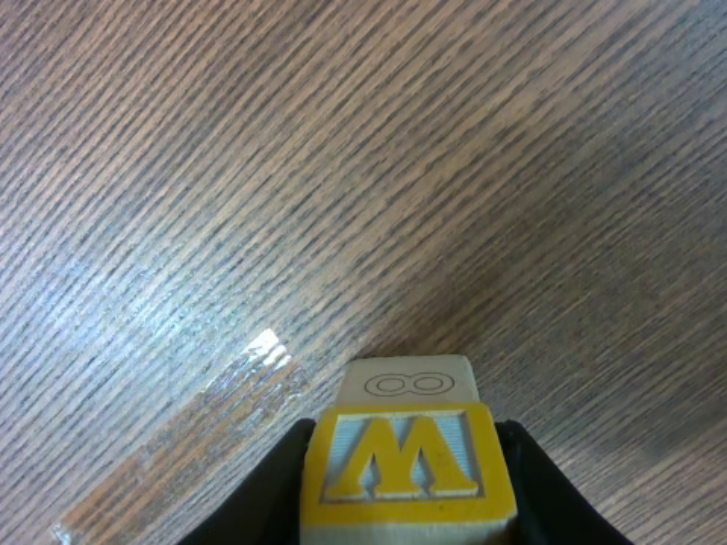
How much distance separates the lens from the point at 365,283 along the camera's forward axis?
117 mm

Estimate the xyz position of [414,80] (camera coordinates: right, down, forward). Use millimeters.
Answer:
(11, -41, 105)

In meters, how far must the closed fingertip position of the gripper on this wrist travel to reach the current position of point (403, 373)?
0.02

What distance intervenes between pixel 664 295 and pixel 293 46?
101 mm

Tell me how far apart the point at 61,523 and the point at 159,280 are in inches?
3.16

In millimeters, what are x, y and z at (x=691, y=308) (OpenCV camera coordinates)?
(77, 8, 108)

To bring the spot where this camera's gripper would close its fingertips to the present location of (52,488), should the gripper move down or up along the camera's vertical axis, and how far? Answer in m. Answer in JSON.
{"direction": "down", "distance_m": 0.026}

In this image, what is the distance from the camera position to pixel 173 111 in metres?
0.11

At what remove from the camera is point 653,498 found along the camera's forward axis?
0.394 ft

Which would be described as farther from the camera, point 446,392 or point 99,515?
point 99,515

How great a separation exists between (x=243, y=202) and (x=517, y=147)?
2.49 inches

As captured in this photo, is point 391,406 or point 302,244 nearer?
point 391,406

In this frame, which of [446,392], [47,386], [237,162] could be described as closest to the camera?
[446,392]

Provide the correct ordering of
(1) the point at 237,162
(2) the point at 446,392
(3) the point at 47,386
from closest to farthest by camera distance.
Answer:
(2) the point at 446,392, (1) the point at 237,162, (3) the point at 47,386

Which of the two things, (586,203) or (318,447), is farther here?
(586,203)

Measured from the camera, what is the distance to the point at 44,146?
120 mm

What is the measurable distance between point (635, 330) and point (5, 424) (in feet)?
0.54

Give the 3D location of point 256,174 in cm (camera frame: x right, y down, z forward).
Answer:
(-2.4, -2.2, 11.5)

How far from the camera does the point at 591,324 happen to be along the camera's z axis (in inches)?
4.40

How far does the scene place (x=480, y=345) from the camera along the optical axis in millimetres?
117

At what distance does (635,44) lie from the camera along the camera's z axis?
0.318ft

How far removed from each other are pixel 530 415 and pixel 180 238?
0.10m

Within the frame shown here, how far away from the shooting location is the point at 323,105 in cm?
10.9

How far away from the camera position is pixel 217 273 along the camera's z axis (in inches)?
4.78

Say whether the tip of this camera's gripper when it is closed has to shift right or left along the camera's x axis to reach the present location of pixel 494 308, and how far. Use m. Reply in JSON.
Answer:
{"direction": "right", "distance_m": 0.023}

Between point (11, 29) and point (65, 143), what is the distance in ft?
0.08

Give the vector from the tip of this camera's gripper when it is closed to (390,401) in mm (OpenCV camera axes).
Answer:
(-3, -10, -2)
